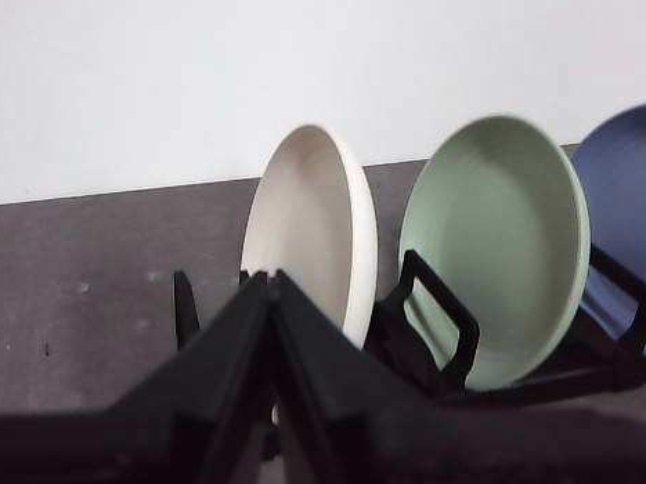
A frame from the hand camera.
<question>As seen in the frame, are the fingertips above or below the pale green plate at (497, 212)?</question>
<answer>Below</answer>
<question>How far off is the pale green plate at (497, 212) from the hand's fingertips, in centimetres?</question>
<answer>Roughly 40.1cm</answer>
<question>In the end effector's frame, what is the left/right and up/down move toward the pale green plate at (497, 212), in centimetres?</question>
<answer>Right: 17.5cm; down: 13.3cm</answer>
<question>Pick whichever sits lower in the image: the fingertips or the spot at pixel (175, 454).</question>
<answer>The spot at pixel (175, 454)</answer>
